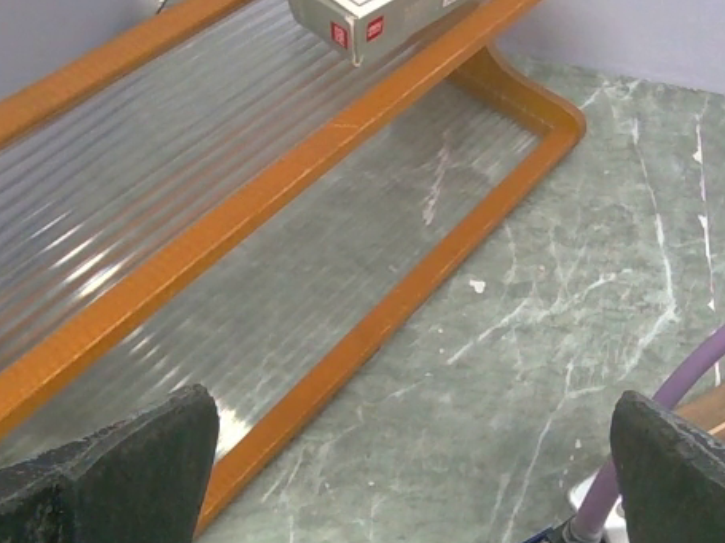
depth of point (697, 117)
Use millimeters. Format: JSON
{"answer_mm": 613}
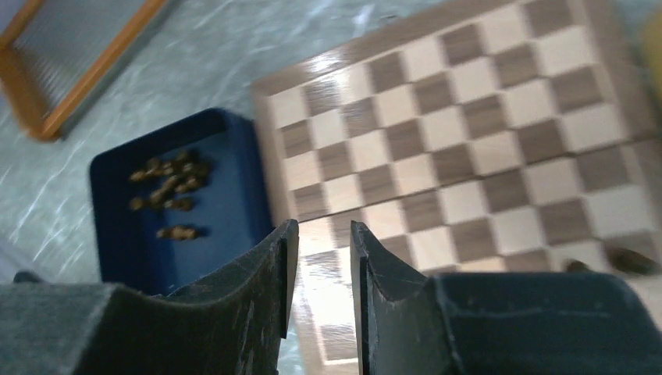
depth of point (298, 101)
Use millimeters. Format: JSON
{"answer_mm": 307}
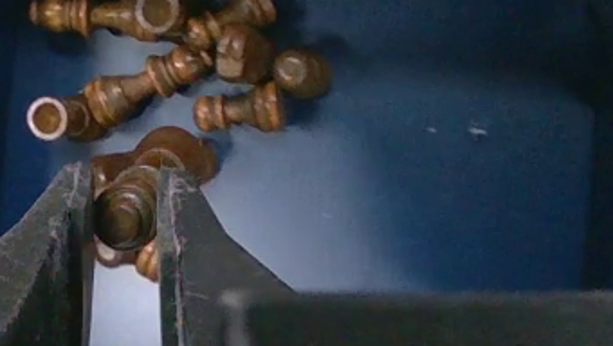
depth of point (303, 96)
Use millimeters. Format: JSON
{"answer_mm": 236}
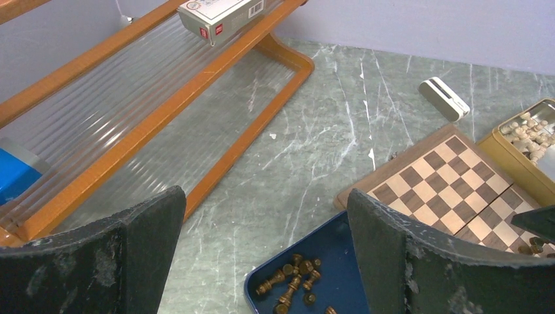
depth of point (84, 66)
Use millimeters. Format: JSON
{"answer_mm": 327}
